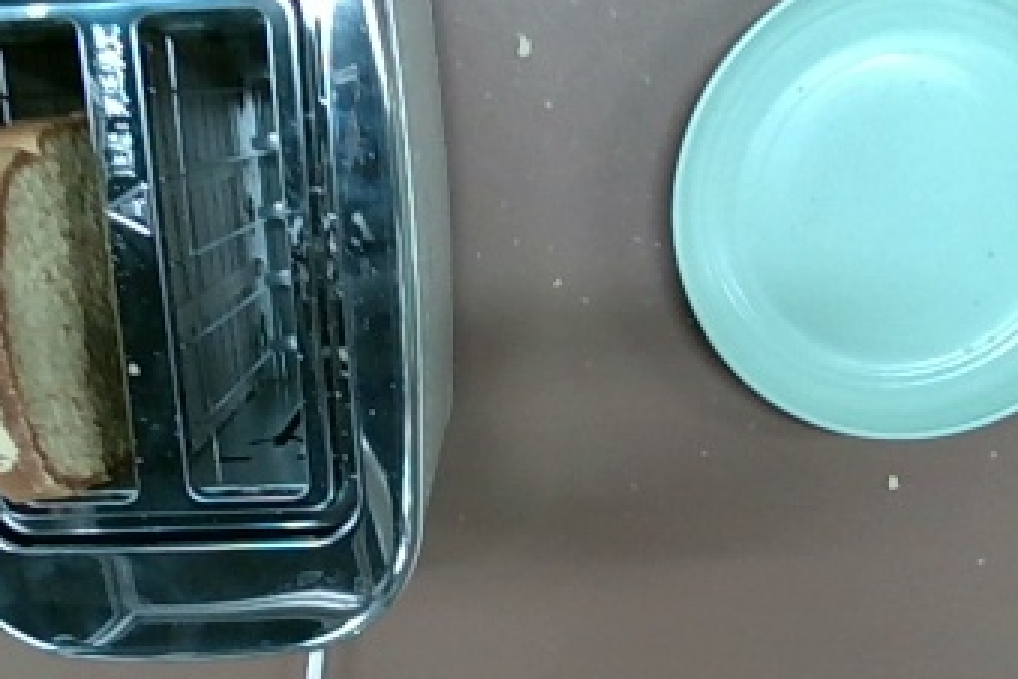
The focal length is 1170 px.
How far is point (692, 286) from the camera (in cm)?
48.9
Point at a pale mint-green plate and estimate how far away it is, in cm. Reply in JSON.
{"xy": [923, 172], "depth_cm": 48.6}
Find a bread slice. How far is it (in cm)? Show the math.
Position in the image: (16, 211)
Opposite edges: (5, 126), (45, 496)
Span in pixels = √((45 - 5)² + (496 - 126)²) = 372 px
True span ≈ 10.2 cm
Distance = focal length · true span / span in pixels = 1170 · 10.2 / 372 = 32.1 cm
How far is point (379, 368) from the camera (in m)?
0.34
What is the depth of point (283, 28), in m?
0.31
